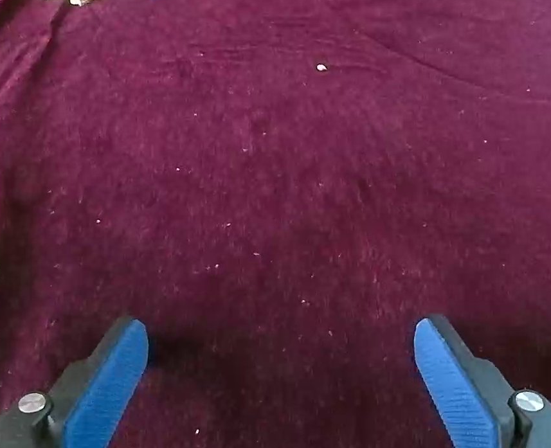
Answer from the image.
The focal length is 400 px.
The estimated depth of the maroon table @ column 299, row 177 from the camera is 0.149 metres.
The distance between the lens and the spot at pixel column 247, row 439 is 0.101 metres.
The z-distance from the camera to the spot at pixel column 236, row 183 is 0.148 metres.
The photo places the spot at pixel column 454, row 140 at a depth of 0.159 metres.
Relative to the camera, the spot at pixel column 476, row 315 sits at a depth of 0.119 metres.
